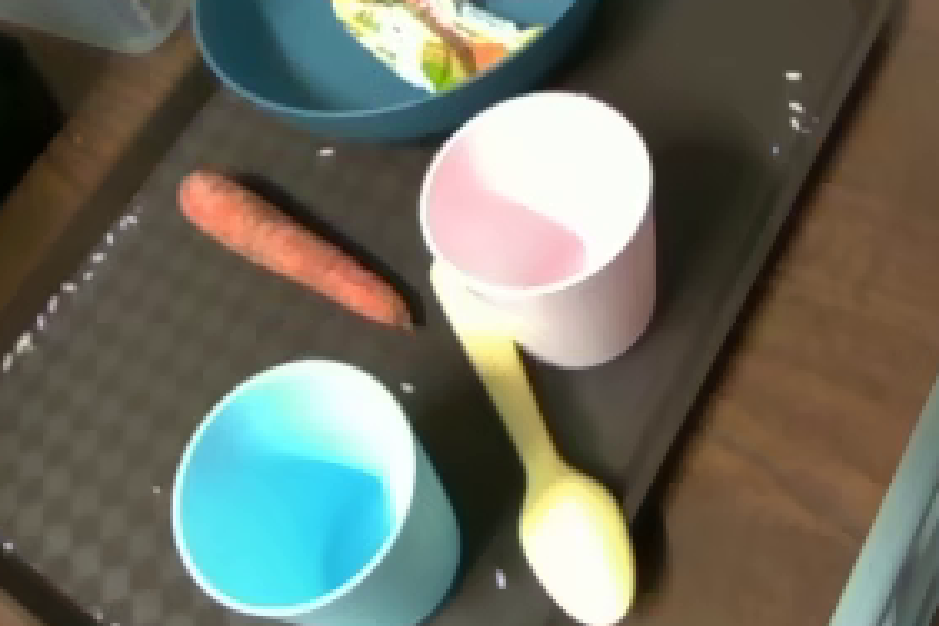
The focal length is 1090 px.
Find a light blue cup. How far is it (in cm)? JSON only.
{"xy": [317, 541], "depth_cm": 36.1}
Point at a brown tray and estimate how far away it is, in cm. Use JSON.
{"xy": [747, 8], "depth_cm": 47.6}
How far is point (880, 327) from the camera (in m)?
0.382
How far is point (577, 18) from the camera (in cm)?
45.6
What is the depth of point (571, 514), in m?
0.353
